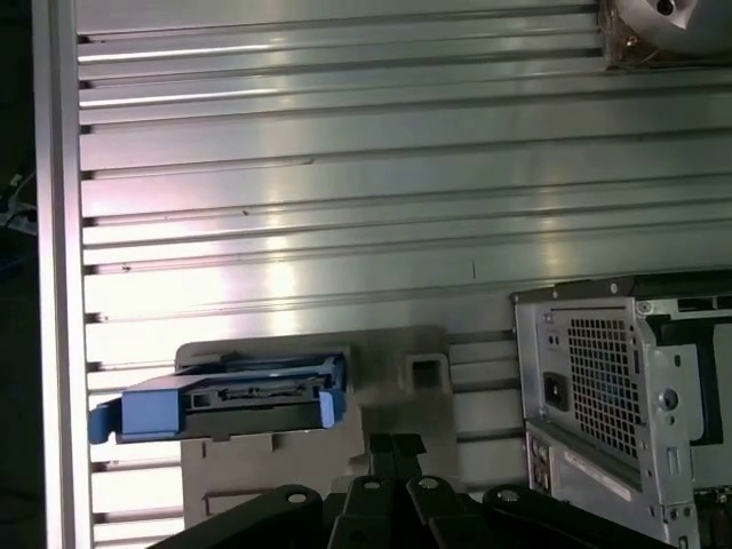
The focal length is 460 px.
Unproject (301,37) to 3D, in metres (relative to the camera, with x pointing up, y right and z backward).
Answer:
(0.209, -0.054, -0.386)

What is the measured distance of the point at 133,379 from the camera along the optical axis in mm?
365

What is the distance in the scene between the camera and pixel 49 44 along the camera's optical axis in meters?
0.38

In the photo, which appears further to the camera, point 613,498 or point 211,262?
point 211,262

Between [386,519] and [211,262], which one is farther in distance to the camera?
[211,262]

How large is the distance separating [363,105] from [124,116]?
20.3cm

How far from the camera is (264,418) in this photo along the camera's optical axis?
212 mm

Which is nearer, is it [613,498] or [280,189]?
[613,498]

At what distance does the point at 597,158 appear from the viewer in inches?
15.05

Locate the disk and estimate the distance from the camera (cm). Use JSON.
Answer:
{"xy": [230, 396], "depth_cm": 21.3}

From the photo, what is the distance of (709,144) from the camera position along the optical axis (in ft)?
1.26

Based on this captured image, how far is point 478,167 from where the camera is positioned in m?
0.38

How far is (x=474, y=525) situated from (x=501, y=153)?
344 mm

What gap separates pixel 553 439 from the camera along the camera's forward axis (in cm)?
30.5

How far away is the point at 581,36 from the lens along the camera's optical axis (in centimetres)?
39.0

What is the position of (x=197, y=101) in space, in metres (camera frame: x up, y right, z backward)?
(0.153, -0.142, -0.382)

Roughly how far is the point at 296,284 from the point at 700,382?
27.1 cm

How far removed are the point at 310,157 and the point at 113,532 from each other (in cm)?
34.2
